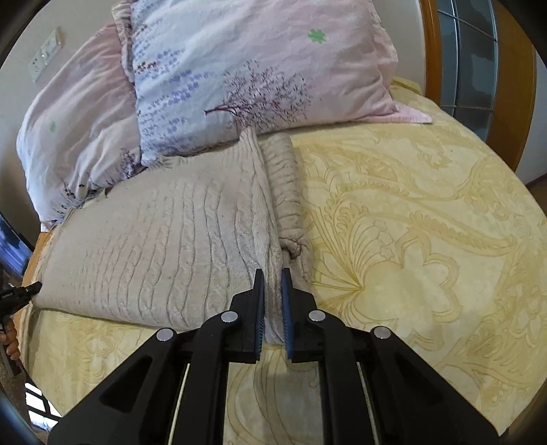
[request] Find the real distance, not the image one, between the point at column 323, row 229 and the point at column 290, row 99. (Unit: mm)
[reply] 171 mm
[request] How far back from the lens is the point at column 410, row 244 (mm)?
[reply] 128 mm
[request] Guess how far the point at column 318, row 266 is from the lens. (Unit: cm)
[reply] 14.1 cm
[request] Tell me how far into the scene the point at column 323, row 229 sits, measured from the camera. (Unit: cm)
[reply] 15.9 cm
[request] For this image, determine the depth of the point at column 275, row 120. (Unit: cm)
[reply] 25.1 cm
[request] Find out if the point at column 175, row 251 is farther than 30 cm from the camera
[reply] no
